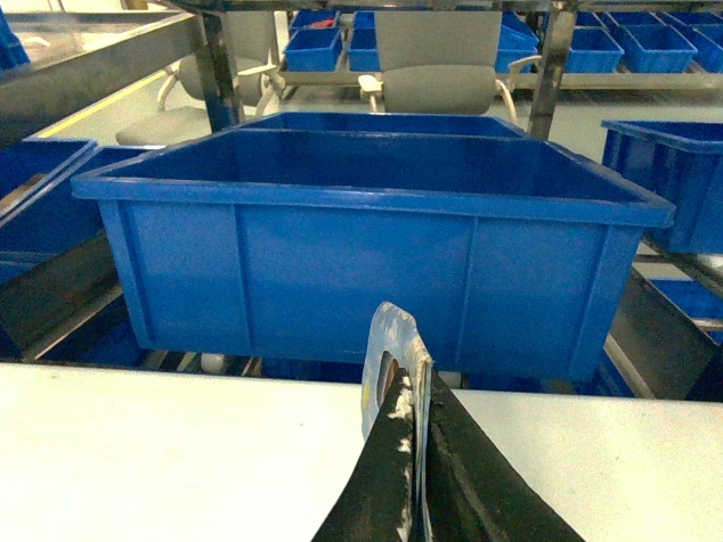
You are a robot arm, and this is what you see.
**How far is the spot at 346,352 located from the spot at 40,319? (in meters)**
around 0.344 meters

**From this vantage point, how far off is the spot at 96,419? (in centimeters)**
around 32.6 centimeters

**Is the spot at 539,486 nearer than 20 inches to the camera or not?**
yep

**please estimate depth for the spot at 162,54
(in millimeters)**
around 786 millimeters

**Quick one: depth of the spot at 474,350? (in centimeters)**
around 40.3 centimeters

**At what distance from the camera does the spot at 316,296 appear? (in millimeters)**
around 398 millimeters

